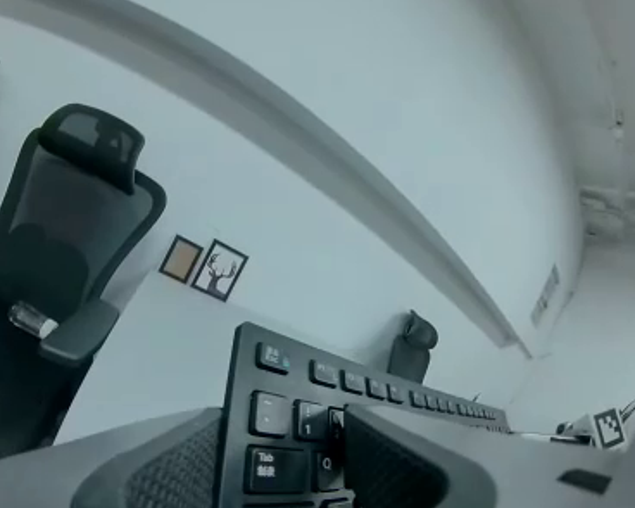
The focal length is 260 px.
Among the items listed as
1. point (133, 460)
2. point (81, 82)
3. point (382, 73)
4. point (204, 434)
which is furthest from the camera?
point (382, 73)

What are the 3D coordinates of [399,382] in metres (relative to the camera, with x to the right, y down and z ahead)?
(0.046, 0.069, 0.130)

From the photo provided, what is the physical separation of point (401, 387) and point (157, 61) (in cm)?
82.4

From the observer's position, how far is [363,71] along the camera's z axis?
2.357ft

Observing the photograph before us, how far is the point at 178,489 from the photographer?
0.050 m

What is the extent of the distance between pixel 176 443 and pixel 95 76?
0.830 meters

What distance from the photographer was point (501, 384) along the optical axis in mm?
1764

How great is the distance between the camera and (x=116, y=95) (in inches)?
19.80

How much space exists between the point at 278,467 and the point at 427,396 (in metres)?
0.102

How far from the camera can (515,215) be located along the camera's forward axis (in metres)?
1.169

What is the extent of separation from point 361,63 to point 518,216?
106.7cm

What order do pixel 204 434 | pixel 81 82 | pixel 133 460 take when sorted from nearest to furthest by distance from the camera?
pixel 133 460, pixel 204 434, pixel 81 82

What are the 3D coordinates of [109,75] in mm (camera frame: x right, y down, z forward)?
(-501, -473, 482)

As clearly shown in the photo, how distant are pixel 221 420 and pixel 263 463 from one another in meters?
0.022

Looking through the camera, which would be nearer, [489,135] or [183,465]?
[183,465]

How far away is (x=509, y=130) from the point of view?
40.04 inches

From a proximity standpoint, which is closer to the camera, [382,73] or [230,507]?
[230,507]

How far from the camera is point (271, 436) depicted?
0.275 feet

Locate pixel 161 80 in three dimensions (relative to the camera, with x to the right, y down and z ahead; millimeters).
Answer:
(-378, -455, 542)

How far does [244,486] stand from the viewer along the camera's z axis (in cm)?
6.6

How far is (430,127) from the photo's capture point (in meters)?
0.854

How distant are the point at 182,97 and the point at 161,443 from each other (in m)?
0.754

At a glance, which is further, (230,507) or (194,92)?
(194,92)
